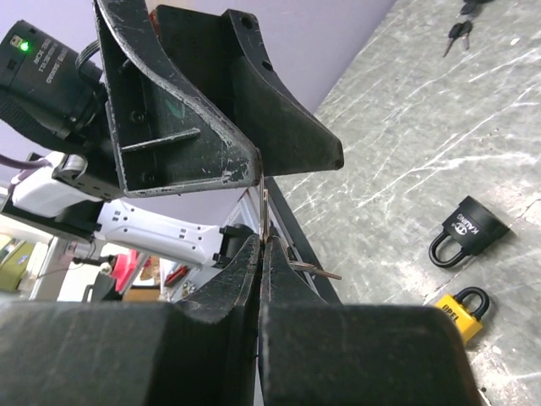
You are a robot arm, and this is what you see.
Which would a lidar pulse from the camera bounce back from later: the yellow padlock located at (467,320) or the key located at (453,35)?
Answer:
The key
Would the yellow padlock located at (467,320) need a longer hook than the key located at (453,35) to pull it in to the camera?
Answer:
No
Starting at the middle of the photo, does the path to the yellow padlock located at (467,320) head away from or towards the left border?
Answer:
Away from
If the yellow padlock located at (467,320) were pushed sideways toward the image's middle, would it go right or left?
Answer:
Left
